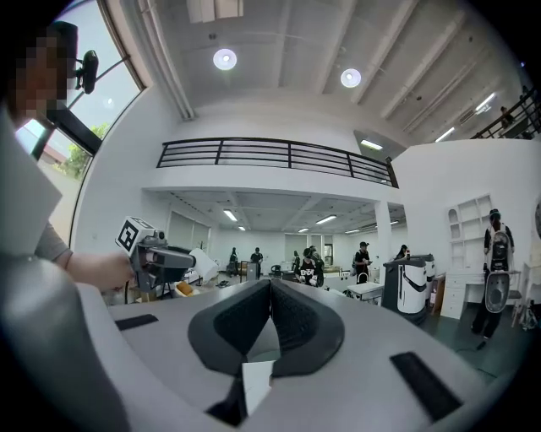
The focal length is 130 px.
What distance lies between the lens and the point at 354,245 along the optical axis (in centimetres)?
610.3

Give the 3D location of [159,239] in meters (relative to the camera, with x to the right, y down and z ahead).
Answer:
(-0.261, 0.048, 0.236)

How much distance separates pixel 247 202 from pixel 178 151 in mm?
2235

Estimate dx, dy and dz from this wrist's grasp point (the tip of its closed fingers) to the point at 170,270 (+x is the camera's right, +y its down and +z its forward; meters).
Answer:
(-0.214, 0.060, 0.115)

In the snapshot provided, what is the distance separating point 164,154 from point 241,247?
4667 millimetres

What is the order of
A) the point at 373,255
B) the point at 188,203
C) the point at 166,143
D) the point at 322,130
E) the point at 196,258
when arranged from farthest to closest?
the point at 373,255 > the point at 188,203 > the point at 322,130 > the point at 166,143 > the point at 196,258

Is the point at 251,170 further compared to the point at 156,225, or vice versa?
the point at 156,225

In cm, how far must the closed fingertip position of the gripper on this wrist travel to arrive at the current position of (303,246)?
630.2

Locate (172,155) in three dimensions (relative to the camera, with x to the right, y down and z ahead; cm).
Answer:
(-237.2, -150.2, 240.1)

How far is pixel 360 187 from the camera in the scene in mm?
2359

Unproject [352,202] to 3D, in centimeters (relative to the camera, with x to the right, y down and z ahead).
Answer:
(221.7, -45.6, 316.8)

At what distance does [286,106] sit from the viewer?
286.6 cm

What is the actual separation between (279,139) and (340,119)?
2.152 metres

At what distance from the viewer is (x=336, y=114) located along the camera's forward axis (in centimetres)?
289.6

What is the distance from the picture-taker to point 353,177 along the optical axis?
8.492 ft

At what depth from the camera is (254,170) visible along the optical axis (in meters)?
2.233

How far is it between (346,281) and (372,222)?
2995 millimetres

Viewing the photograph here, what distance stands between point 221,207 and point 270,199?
1.782 meters

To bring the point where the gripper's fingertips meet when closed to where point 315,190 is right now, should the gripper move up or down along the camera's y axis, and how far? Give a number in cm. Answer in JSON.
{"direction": "up", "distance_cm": 57.6}

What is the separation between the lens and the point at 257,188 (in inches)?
86.48

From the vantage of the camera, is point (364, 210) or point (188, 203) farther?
point (188, 203)

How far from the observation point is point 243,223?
534.9cm

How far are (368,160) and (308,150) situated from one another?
5.697 feet

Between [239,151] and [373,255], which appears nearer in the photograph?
[239,151]

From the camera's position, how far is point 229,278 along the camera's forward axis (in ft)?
17.231

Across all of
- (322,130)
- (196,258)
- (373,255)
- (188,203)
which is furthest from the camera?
(373,255)

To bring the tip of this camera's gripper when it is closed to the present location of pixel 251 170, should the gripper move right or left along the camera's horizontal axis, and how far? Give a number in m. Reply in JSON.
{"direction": "left", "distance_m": 0.377}
